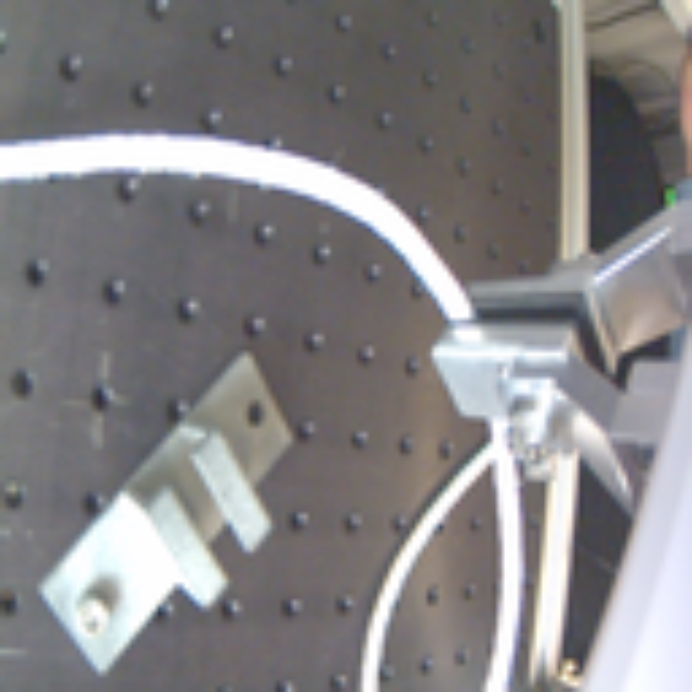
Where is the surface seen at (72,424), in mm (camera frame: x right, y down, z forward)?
(-84, 19, 165)

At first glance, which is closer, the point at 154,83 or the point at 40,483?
the point at 40,483

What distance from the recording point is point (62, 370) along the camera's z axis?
164 millimetres

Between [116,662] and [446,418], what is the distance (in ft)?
0.54

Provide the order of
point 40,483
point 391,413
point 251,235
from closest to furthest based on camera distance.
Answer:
1. point 40,483
2. point 251,235
3. point 391,413

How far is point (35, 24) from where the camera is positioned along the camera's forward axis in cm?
15.7

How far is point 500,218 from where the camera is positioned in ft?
0.95

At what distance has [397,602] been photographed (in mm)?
244

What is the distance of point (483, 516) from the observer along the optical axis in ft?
0.92

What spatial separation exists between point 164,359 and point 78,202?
0.159 ft

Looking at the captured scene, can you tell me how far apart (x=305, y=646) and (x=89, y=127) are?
0.544ft

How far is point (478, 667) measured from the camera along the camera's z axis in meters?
0.28

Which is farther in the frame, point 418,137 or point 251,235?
point 418,137

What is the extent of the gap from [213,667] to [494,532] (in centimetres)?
15.8

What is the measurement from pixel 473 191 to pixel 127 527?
20.0 cm

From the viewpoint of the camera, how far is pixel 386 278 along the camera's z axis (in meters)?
0.24

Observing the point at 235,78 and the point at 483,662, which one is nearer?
the point at 235,78

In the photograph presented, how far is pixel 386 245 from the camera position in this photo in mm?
242

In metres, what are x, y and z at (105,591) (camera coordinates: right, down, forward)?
(-0.076, 0.060, 0.167)

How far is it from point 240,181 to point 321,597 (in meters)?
0.13

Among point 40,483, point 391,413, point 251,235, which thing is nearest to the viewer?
point 40,483

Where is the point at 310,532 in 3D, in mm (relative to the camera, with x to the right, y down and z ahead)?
(-12, 55, 217)

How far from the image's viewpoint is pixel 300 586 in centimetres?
21.4
